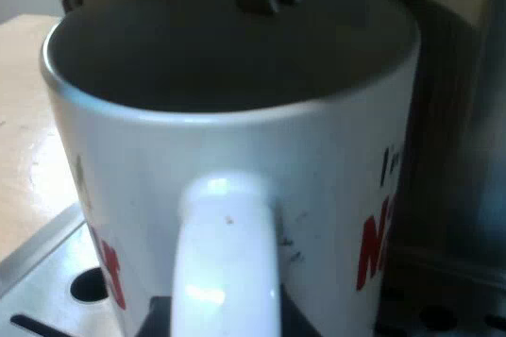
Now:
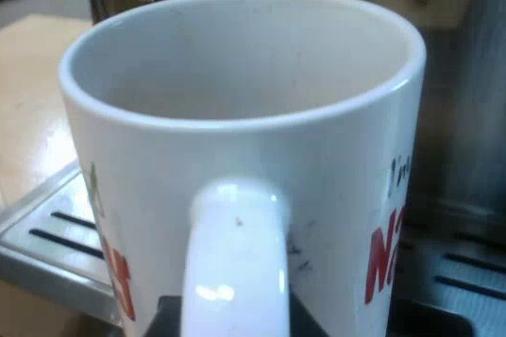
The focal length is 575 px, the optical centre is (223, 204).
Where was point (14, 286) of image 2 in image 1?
out of view
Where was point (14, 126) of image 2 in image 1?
out of view
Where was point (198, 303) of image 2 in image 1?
moved
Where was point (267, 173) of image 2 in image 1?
moved
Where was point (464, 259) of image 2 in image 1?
out of view
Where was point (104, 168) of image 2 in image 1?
moved
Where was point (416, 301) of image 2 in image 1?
out of view
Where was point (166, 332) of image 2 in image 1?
on the gripper
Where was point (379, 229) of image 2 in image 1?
moved
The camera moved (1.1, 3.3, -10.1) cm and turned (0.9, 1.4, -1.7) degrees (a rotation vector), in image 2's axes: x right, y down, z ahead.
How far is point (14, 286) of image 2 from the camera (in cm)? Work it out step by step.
Same point in image 1: out of view, so can't triangulate
Estimated depth ~ 27.4 cm
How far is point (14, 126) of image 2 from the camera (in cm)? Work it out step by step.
Same point in image 1: out of view, so can't triangulate
Estimated depth ~ 51.7 cm
